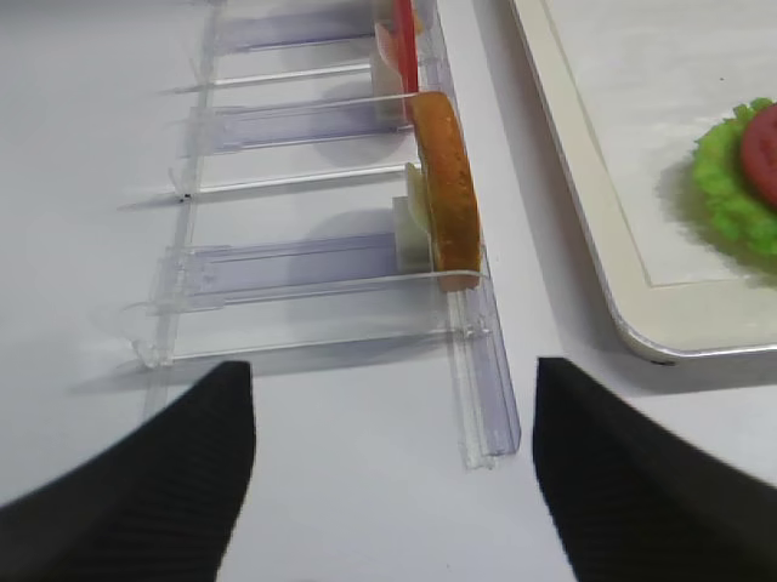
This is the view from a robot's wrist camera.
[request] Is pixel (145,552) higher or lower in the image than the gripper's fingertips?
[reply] In the image, pixel (145,552) appears lower than the gripper's fingertips.
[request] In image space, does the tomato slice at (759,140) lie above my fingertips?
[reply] Yes.
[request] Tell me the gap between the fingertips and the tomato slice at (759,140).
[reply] It's 0.309 meters.
